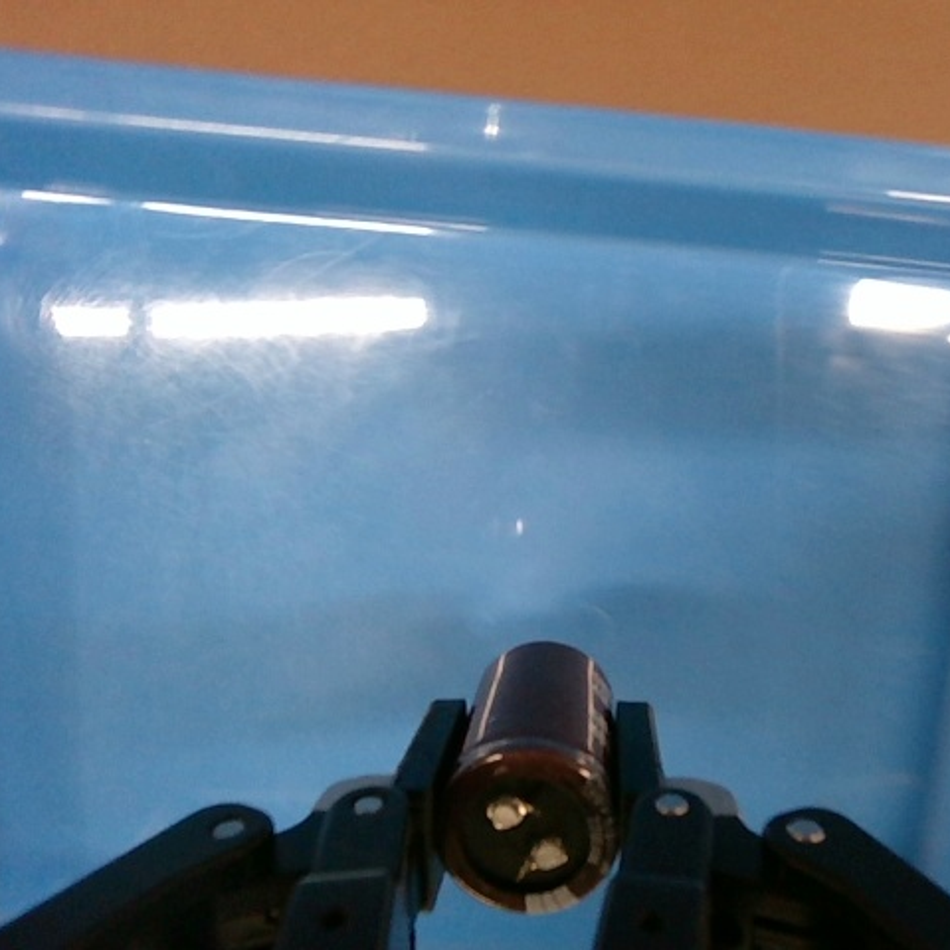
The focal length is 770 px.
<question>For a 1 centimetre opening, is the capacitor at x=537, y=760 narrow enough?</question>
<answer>no</answer>
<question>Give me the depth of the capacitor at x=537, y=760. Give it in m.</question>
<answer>0.123</answer>
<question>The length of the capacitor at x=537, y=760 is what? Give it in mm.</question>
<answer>50</answer>
